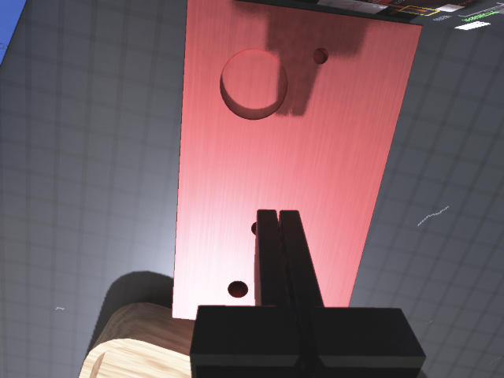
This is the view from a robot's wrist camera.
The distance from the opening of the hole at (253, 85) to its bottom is 5 mm.
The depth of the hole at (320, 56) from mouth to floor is 9 mm.
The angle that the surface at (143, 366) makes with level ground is 0°.
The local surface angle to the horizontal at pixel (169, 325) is 90°.
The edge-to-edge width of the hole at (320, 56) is 6 mm.
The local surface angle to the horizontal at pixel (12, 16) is 74°.
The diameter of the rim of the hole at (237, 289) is 11 mm.
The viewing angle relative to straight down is 19°.
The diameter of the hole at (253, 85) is 28 mm.
